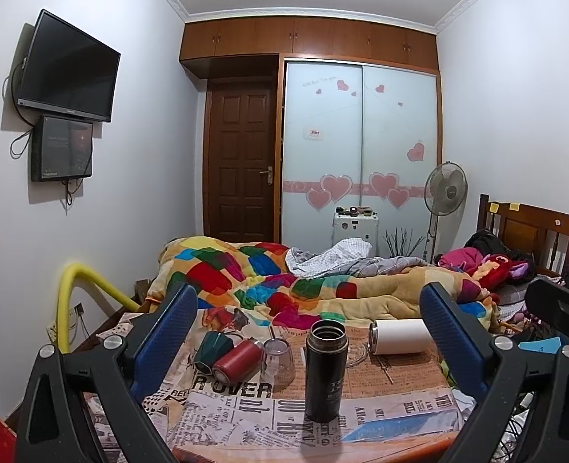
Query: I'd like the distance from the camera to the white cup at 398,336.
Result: 54.1cm
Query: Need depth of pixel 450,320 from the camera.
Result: 8.7cm
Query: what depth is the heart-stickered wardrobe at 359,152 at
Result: 232.8cm
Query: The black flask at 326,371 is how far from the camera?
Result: 36.6cm
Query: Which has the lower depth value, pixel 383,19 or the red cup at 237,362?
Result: The red cup at 237,362
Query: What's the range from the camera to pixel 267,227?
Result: 313.8cm
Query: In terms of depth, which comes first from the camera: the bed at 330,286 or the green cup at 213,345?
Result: The green cup
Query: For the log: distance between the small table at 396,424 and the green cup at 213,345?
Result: 40.4cm
